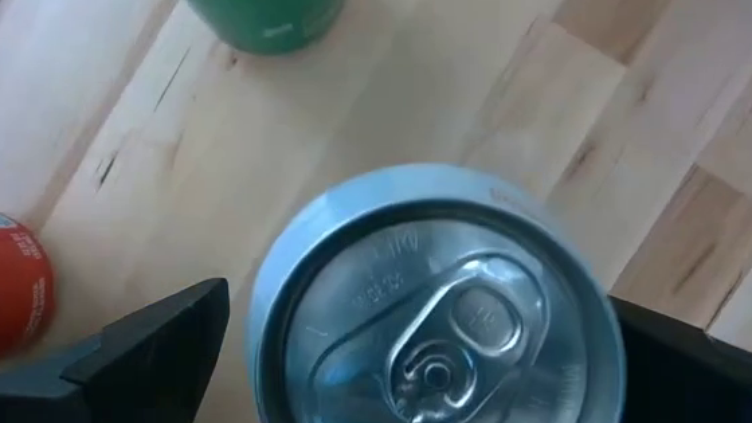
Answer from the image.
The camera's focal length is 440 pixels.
A horizontal scan of the image sees the green can at (270,14) before the silver soda can at (437,348). At which edge, right or left, does the scan finish?

right

Picture this frame reflected across its vertical center line. On which side of the silver soda can at (437,348), right or left, does the green can at (270,14) land?

right

Stretching a string straight from the camera to each, which of the green can at (270,14) or the silver soda can at (437,348) needs less string?

the silver soda can

